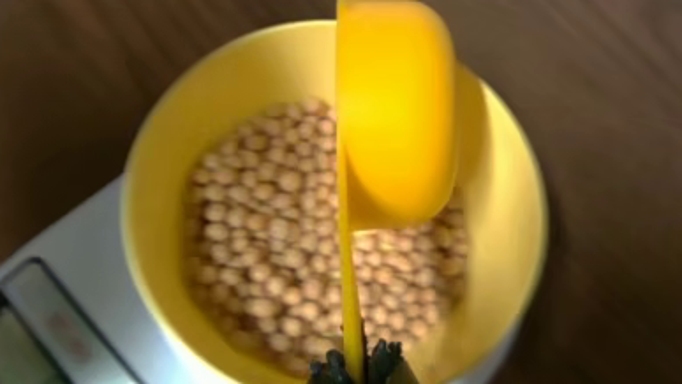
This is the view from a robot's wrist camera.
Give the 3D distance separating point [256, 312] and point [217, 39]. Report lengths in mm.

The estimated distance from point [217, 39] to point [256, 312] is 156 mm.

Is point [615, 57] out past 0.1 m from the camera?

yes

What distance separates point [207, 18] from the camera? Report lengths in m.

The camera sees point [207, 18] at a depth of 0.285 m.

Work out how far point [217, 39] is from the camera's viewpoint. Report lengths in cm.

From the viewpoint of this photo, point [217, 39] is 28.0 cm away.

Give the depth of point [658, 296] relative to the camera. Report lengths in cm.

The distance between the lens and point [658, 296] is 24.7 cm.

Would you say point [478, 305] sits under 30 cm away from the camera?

yes

